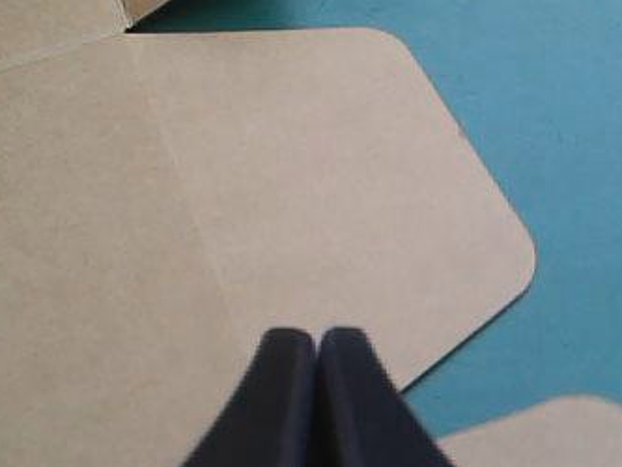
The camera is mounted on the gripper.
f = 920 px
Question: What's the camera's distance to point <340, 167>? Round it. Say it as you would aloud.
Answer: thirty-one centimetres

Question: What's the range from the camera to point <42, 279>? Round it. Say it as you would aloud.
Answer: twenty-eight centimetres

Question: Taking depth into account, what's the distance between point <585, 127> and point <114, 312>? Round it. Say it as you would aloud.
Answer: seventeen centimetres

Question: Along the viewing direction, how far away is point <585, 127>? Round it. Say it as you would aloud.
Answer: thirty-two centimetres

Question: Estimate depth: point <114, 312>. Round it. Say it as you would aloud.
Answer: twenty-seven centimetres

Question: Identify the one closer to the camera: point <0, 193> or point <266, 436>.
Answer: point <266, 436>

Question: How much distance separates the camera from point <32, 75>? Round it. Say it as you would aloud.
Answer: thirty-three centimetres

